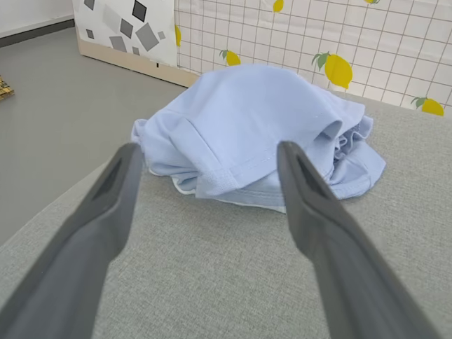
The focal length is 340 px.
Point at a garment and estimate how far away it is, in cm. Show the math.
Position in the image: (250, 107)
Endpoints: (249, 205), (271, 67)
Apparent size = √((271 - 249)² + (205 - 67)²) = 140 px
True size ≈ 11.7 cm
Distance = focal length · true size / apparent size = 340 · 11.7 / 140 = 28.4 cm
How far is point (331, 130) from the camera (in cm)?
27.4
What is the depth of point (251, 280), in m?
0.244
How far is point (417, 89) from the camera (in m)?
0.895
